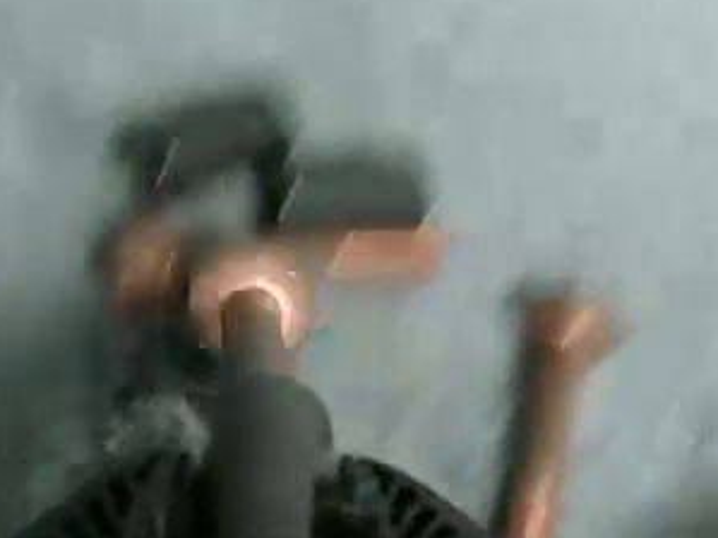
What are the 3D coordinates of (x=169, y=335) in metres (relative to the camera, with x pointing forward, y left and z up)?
(0.196, 0.035, -0.012)

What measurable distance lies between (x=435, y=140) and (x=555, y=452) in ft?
0.27

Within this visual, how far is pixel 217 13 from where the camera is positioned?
9.75 inches

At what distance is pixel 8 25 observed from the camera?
0.724 feet

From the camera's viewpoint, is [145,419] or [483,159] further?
[483,159]

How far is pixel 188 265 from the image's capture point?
195 mm

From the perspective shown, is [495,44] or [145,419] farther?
[495,44]

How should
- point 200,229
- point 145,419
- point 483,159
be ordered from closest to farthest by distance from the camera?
point 145,419
point 200,229
point 483,159

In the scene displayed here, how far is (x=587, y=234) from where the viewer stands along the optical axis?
0.26 meters

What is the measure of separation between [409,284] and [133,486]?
4.81 inches

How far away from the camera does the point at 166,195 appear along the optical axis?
205 millimetres

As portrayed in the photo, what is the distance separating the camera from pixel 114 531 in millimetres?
103

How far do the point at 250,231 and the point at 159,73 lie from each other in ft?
0.14

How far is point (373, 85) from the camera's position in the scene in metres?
0.26

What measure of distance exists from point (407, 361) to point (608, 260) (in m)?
0.07

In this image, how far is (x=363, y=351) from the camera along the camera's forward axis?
211 mm

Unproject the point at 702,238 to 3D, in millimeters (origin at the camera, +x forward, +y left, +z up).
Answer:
(272, -85, 7)

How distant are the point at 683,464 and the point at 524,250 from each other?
57 mm

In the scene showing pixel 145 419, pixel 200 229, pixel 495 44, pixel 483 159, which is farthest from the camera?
pixel 495 44

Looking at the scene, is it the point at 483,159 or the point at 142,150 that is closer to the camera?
the point at 142,150

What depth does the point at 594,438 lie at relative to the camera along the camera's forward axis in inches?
8.78

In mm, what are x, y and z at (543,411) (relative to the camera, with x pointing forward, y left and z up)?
(212, -36, -28)
